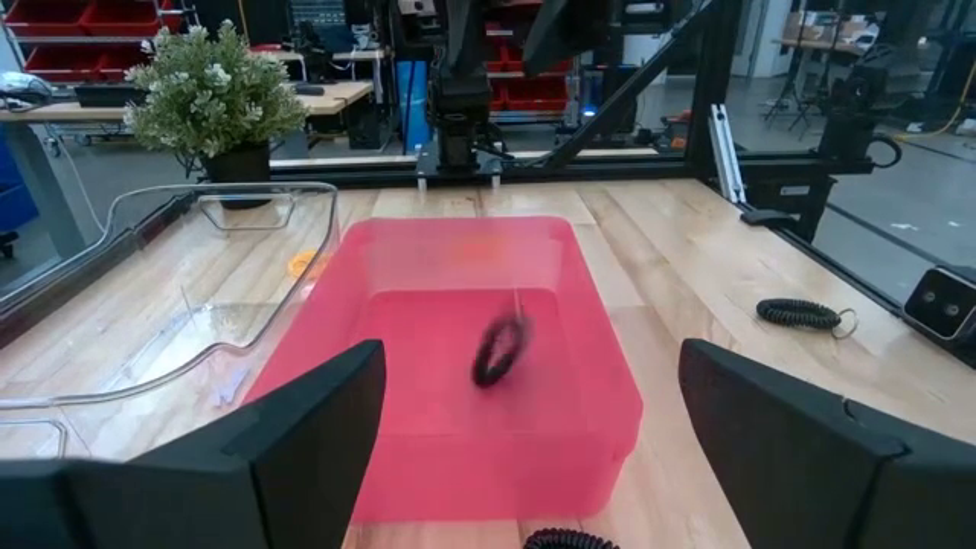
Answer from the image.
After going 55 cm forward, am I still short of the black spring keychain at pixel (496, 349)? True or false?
false

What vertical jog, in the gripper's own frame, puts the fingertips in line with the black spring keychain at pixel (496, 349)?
down by 12.2 cm

